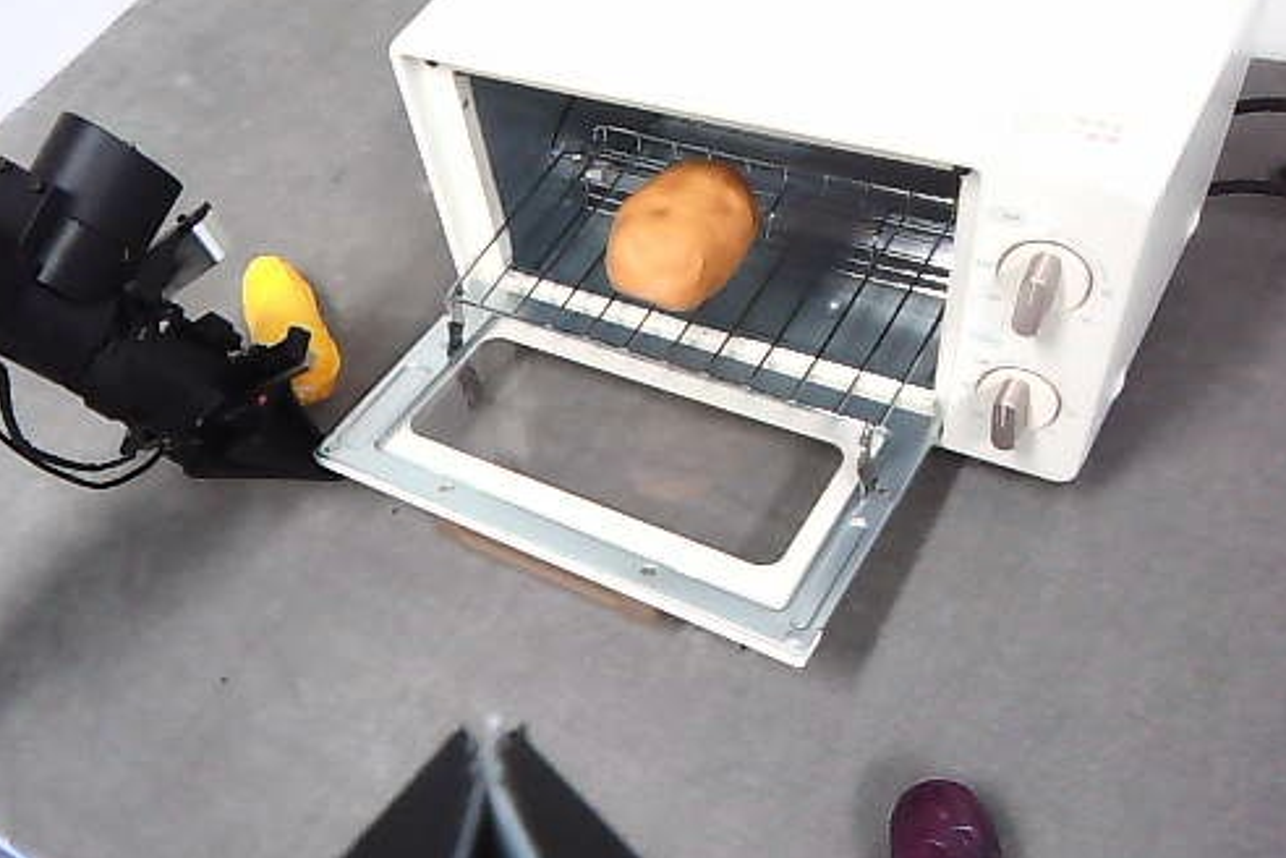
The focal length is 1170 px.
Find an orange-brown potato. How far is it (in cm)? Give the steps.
Pixel: (680, 236)
Edge pixels: (640, 300), (722, 163)
Size in the image = sqrt((722 - 640)^2 + (300 - 163)^2) = 160 px
True size: about 8.0 cm
Distance = focal length * true size / size in the image = 1170 * 8.0 / 160 = 58.5 cm
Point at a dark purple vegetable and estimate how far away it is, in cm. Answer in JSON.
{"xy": [942, 843], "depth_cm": 47.1}
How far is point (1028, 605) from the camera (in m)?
0.570
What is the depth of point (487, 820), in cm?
10.9
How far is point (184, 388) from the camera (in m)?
0.604
